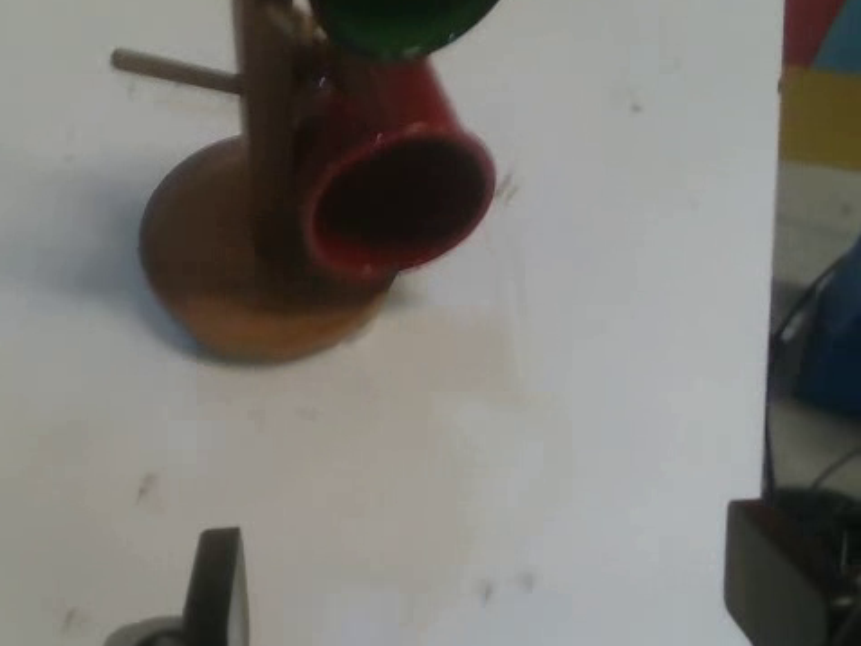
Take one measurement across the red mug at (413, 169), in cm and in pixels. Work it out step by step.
Real size ≈ 9.4 cm
Edges: (298, 169), (493, 169)
Size in pixels = 493 - 298 = 195 px
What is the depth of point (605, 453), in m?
0.57
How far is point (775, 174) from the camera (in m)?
0.66
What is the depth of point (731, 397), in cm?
58.4
